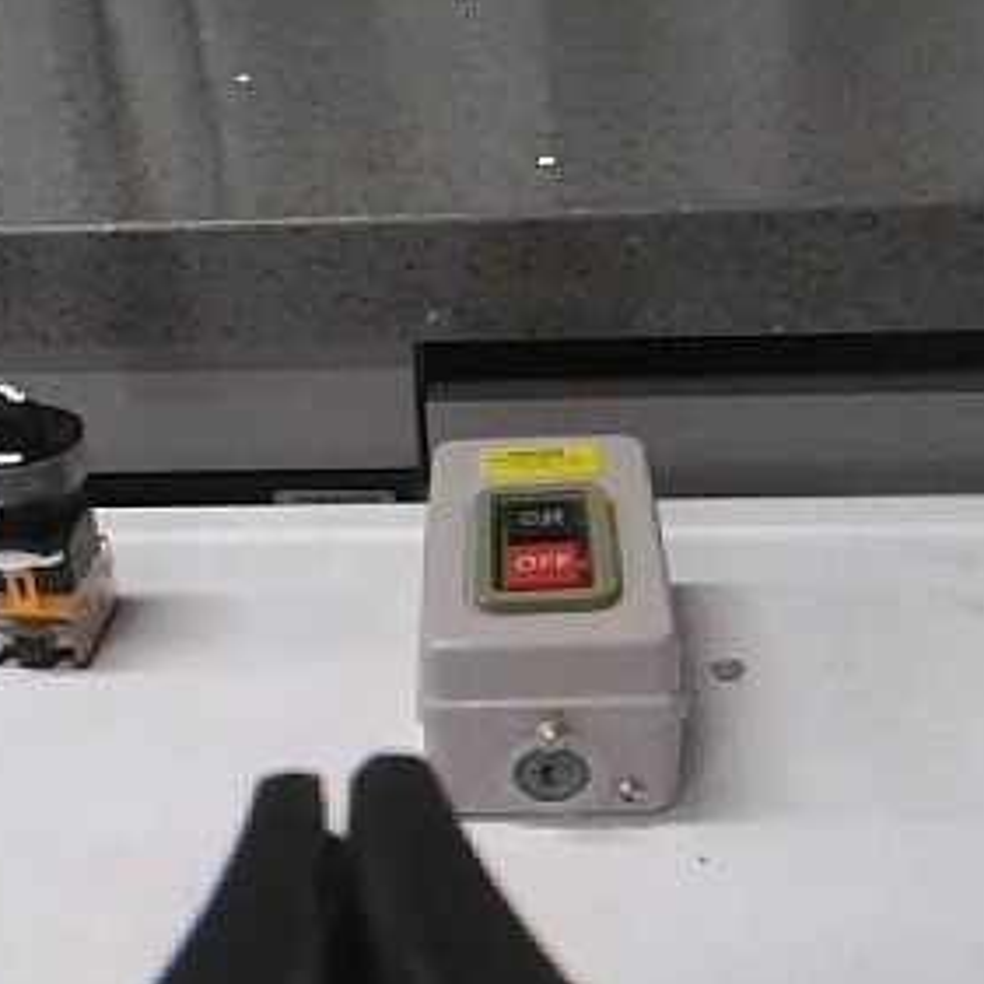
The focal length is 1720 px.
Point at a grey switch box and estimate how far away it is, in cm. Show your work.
Position in the image: (555, 709)
Opposite edges: (422, 632), (674, 623)
Size in pixels = sqrt((674 - 422)**2 + (632 - 623)**2) = 252 px
Physical size ~ 5.5 cm
Distance from the camera = focal length * physical size / size in pixels = 1720 * 5.5 / 252 = 37.5 cm
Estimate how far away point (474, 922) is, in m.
0.09
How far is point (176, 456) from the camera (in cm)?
55.0
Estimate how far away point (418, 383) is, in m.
0.53
